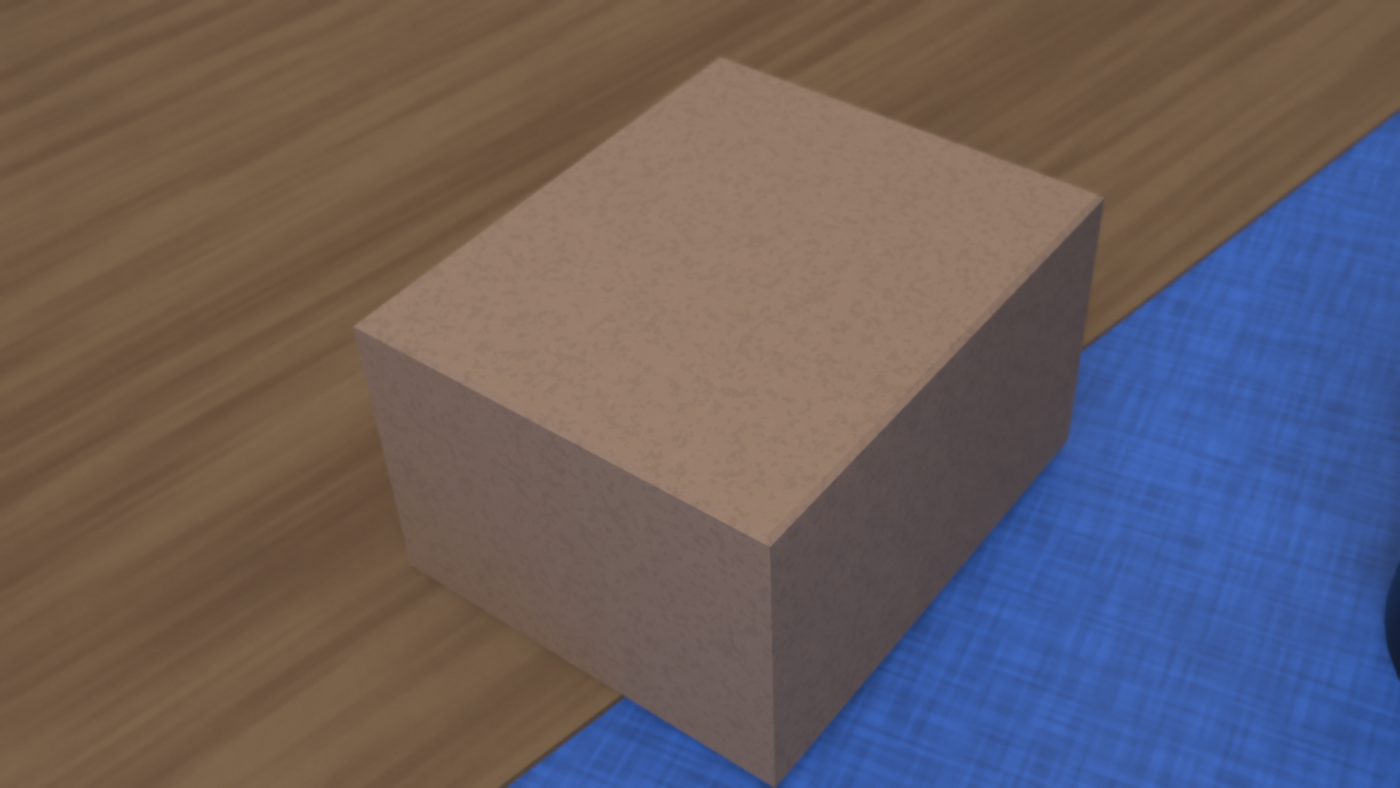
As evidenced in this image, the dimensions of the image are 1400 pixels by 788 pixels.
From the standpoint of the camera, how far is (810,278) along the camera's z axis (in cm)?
21.7

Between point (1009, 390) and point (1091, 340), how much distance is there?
5.6 cm

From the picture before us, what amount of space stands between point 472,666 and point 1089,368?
114mm

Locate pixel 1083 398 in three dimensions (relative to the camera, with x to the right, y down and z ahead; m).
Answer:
(0.063, 0.001, 0.270)

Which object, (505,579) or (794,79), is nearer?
(505,579)

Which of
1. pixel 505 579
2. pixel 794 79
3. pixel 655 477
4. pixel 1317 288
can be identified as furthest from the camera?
pixel 794 79

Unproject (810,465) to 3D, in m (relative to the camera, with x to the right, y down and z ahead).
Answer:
(0.013, 0.008, 0.192)

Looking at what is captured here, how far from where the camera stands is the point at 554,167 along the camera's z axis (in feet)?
1.059

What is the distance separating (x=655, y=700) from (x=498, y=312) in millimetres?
56

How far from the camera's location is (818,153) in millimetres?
238

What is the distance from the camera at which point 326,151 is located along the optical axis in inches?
13.00

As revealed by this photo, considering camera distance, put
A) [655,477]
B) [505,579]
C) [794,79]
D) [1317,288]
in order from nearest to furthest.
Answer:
[655,477] < [505,579] < [1317,288] < [794,79]

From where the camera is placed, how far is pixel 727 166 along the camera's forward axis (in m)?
0.237

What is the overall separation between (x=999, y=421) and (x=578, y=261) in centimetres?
6.2

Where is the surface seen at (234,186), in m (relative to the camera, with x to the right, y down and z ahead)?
(-0.091, -0.041, 0.323)

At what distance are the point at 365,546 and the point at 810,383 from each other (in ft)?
0.277

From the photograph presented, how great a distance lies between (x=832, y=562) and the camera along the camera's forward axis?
200 millimetres

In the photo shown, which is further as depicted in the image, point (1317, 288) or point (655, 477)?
point (1317, 288)

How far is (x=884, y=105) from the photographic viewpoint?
1.095 feet

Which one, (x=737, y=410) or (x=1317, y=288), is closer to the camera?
(x=737, y=410)

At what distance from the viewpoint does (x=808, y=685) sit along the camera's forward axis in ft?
0.690

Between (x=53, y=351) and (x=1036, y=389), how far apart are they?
16.9 centimetres

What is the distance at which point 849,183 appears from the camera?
0.232 meters
